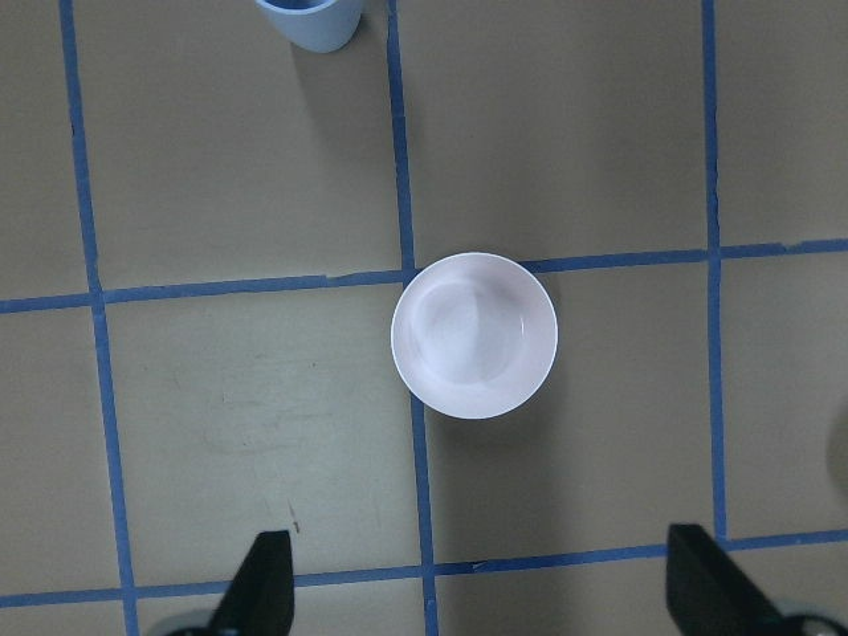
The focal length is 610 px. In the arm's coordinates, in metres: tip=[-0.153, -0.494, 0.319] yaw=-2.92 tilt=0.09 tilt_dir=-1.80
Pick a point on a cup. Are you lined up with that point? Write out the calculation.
Cup: pixel (319, 25)
Going straight down, the gripper lands at: (432, 381)
Gap right in the picture ≈ -0.069 m
Gap up in the picture ≈ 0.238 m
Picture right, in the arm's axes = (cos(yaw), sin(yaw)) = (cos(-2.92), sin(-2.92)) = (-0.976, -0.220)
Picture up, in the arm's axes = (-sin(yaw), cos(yaw)) = (0.220, -0.976)
Move = gap right × picture right + gap up × picture up = -0.069 × (-0.976, -0.220) + 0.238 × (0.220, -0.976) = (0.120, -0.217) m
New position = tip + move = (-0.153, -0.494) + (0.120, -0.217) = (-0.033, -0.711) m
Distance to move = √(0.120² + (-0.217)²) = 0.248 m
Lined up (within 0.02 m)? 0.248 ≥ 0.02, so no
